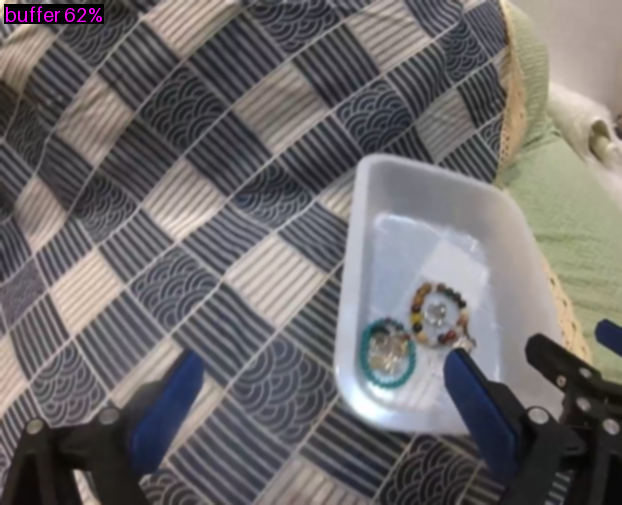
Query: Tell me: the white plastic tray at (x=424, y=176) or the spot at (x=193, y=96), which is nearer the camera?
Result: the spot at (x=193, y=96)
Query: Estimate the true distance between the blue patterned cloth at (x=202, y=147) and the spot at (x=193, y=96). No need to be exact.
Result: approx. 0.06 m
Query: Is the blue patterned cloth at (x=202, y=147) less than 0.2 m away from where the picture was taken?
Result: no
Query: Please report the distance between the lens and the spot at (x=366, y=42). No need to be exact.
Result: approx. 0.26 m
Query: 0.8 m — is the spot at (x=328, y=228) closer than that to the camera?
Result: yes
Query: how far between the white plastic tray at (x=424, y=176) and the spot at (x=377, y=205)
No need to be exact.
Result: approx. 0.07 m
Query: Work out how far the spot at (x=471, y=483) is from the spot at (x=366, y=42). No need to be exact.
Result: approx. 0.44 m
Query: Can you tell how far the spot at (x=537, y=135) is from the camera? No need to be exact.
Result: approx. 0.36 m
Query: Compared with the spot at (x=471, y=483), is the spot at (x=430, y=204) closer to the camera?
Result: no
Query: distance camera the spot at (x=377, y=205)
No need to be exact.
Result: approx. 0.35 m
